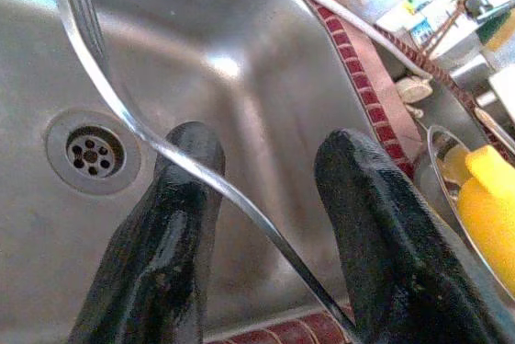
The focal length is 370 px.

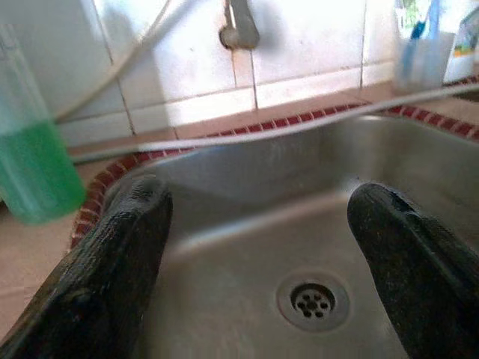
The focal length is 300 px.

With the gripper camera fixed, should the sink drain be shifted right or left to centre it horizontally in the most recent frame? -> left
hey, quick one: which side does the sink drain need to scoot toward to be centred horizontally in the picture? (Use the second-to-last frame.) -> right
